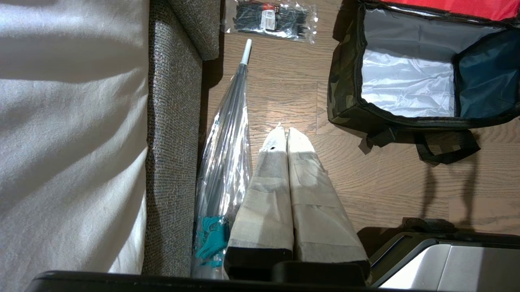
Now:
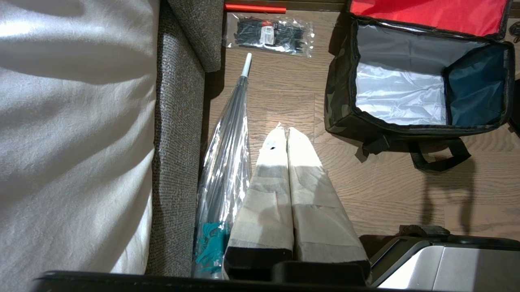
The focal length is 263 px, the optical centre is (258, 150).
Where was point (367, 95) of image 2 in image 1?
[372, 84]
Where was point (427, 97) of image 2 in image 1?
[435, 86]
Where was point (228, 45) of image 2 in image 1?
[227, 30]
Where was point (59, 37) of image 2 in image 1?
[25, 32]
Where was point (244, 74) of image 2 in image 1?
[244, 62]
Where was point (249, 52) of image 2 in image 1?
[249, 38]
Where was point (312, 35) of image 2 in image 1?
[315, 19]
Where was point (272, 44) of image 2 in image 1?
[273, 29]
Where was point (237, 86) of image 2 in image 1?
[236, 74]
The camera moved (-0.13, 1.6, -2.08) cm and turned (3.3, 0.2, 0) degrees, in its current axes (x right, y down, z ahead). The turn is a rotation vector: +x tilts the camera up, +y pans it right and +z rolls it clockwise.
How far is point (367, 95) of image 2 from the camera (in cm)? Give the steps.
Same point in image 1: (372, 84)
Lens distortion: small
With the camera's turn undone = (372, 84) rotated by (-3.3, -0.2, 0) degrees = (369, 100)
Disparity in y = 100 − 95 = 5 px, too small to triangulate
Depth by eye ≈ 67.4 cm
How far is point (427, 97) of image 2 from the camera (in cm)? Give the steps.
Same point in image 1: (435, 86)
Lens distortion: small
With the camera's turn undone = (435, 86) rotated by (-3.3, -0.2, 0) degrees = (432, 102)
Disparity in x = 432 − 427 = 5 px, too small to triangulate
Depth by eye ≈ 67.3 cm
